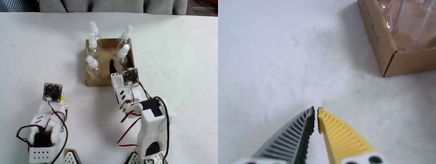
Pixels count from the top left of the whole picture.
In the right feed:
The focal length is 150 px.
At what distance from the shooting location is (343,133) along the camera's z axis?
101mm

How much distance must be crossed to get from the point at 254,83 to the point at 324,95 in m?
0.095

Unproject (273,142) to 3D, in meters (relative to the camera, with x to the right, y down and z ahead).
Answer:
(-0.031, 0.035, 0.089)

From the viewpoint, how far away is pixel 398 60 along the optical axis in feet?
0.510

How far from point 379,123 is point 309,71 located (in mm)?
105

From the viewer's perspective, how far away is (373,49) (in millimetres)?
209

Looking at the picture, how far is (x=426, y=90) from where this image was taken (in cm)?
17.4

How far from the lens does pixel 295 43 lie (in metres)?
0.228

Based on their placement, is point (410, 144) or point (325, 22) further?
point (325, 22)

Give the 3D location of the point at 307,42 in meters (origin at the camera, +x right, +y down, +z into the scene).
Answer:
(-0.029, -0.058, 0.226)

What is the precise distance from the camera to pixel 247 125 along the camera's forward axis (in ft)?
0.580

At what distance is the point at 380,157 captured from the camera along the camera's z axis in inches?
3.02

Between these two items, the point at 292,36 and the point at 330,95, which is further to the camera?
the point at 292,36

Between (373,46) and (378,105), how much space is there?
3.10 inches

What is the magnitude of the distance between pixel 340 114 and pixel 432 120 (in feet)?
0.311

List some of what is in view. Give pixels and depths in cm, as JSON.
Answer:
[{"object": "box", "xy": [378, 37], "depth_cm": 18.2}]

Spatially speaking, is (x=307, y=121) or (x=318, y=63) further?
(x=318, y=63)

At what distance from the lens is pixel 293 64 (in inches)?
8.31
